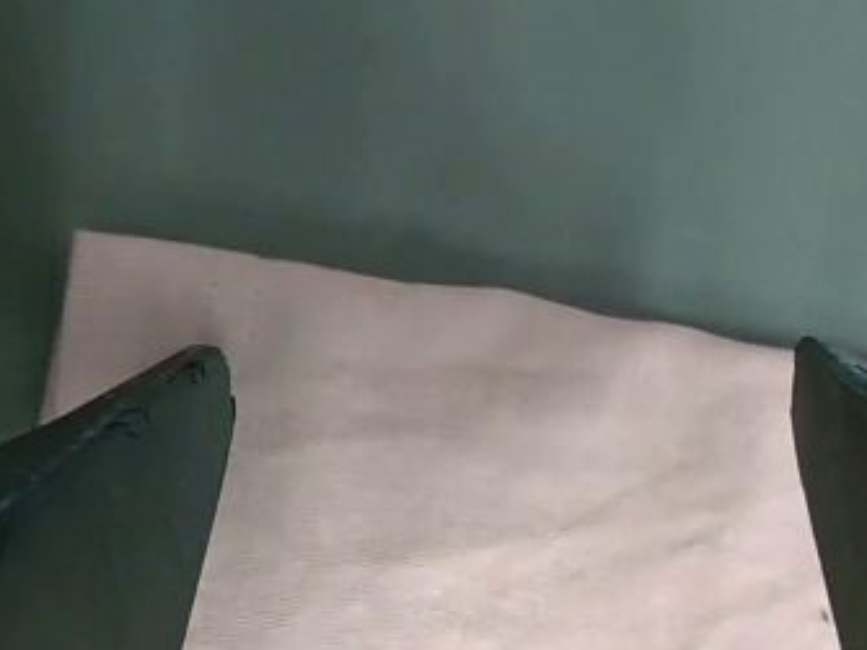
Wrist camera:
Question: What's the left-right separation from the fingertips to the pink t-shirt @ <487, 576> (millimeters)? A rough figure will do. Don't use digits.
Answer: Left by three millimetres

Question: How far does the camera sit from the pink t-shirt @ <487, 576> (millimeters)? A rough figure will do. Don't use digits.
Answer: One hundred seventy-five millimetres

